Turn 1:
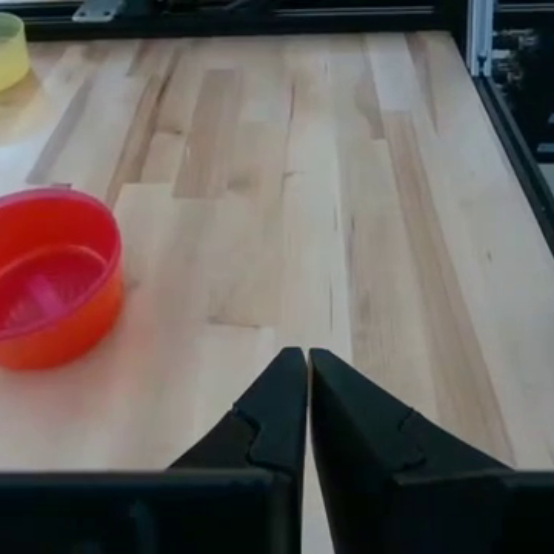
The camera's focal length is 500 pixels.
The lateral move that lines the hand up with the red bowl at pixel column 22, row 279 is 19 centimeters left.
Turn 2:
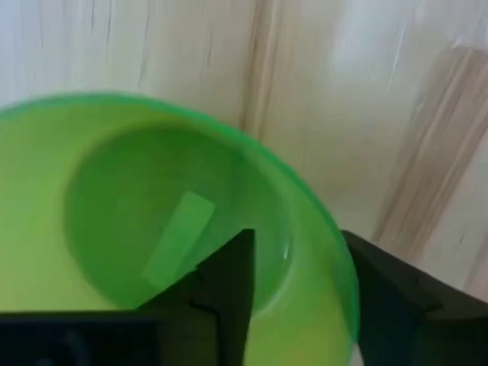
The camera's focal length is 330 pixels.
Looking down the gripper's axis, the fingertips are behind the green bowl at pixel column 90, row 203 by 3 centimeters.
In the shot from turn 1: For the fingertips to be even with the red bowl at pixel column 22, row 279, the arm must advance 25 centimeters.
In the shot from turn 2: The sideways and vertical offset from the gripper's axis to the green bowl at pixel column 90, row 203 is 8 centimeters left and 0 centimeters up.
